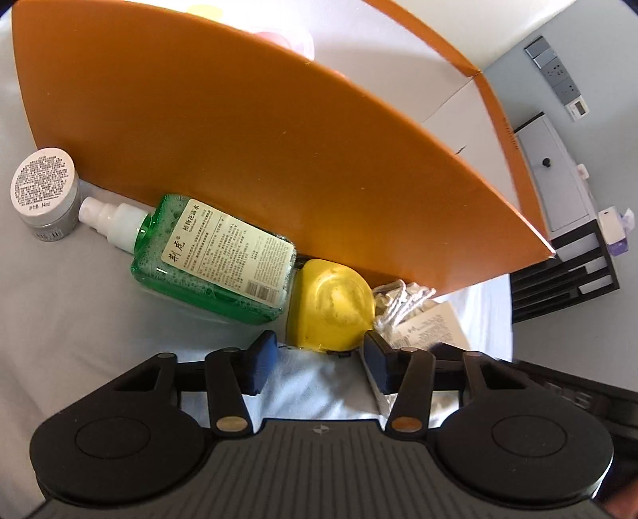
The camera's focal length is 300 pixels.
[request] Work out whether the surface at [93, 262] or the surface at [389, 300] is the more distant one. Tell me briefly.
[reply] The surface at [389, 300] is deeper.
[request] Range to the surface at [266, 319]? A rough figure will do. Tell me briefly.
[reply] Its depth is about 143 mm.
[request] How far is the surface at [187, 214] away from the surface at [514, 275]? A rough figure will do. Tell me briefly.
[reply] Close to 872 mm.
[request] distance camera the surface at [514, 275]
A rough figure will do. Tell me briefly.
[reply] Depth: 735 mm.
